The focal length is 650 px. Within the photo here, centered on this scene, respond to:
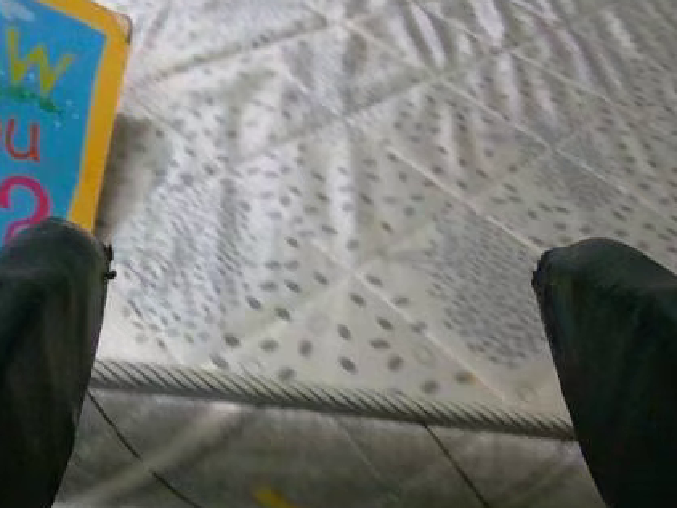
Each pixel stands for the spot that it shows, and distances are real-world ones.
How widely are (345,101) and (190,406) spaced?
0.824 feet

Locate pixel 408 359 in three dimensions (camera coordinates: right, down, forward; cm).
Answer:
(3.1, 4.8, 30.7)

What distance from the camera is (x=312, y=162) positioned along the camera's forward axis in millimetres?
392

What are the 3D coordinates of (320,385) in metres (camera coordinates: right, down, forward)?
(-0.009, 0.057, 0.286)

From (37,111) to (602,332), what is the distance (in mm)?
254

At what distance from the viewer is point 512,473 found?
29.6 centimetres

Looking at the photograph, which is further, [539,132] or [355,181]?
[539,132]

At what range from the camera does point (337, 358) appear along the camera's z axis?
299 mm

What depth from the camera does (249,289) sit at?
0.315 metres

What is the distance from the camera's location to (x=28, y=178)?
25.8 cm

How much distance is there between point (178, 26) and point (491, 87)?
238mm

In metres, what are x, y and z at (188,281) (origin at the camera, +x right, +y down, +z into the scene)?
(-0.072, 0.013, 0.309)

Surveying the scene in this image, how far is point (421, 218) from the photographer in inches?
14.84

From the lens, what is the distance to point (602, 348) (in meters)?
0.088

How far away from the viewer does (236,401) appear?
27.5cm

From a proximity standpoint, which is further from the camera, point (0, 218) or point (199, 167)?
point (199, 167)

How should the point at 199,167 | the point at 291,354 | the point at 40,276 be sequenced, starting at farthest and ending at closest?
the point at 199,167 → the point at 291,354 → the point at 40,276

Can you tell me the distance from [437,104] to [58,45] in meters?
0.267

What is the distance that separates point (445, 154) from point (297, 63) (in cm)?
13.0

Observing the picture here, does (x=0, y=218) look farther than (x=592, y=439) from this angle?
Yes

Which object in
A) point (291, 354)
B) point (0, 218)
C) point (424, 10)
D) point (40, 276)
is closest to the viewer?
point (40, 276)

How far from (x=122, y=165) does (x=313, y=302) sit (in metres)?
0.136

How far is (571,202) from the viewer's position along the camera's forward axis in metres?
0.418
